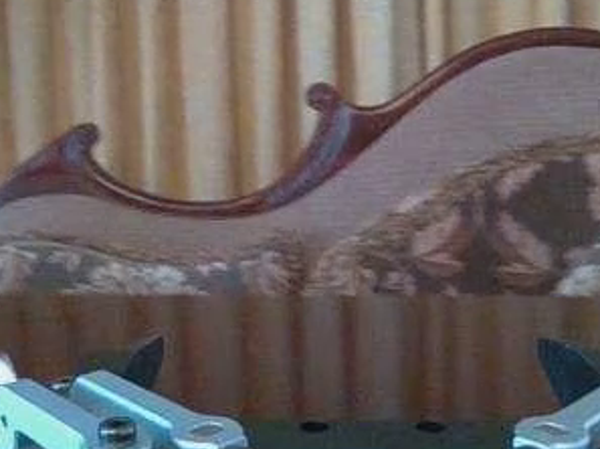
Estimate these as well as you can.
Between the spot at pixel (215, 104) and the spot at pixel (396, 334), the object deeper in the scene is the spot at pixel (215, 104).
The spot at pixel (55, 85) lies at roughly 2.38 metres from the camera.
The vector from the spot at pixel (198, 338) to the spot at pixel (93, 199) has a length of 1.40 metres.
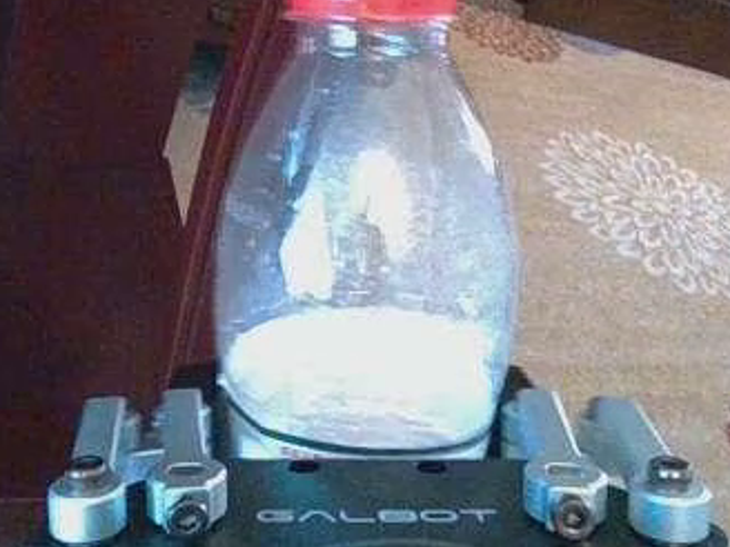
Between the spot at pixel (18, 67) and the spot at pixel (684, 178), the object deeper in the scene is the spot at pixel (684, 178).
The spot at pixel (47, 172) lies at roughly 0.88 metres from the camera.
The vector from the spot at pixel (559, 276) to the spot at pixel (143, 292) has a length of 0.64 metres.
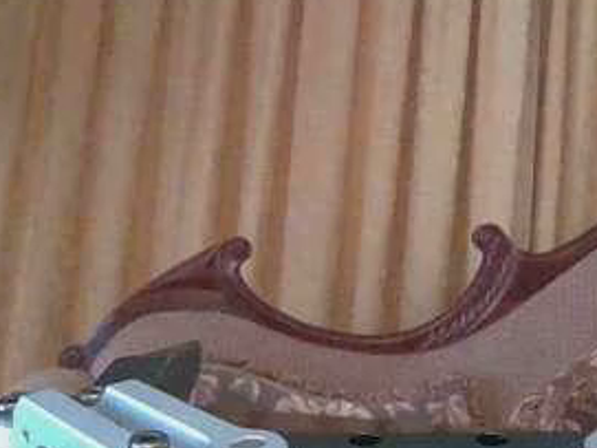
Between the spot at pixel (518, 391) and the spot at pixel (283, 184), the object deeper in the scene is the spot at pixel (283, 184).
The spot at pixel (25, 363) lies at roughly 2.43 metres from the camera.
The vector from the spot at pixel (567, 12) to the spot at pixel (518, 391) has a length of 1.21 metres.
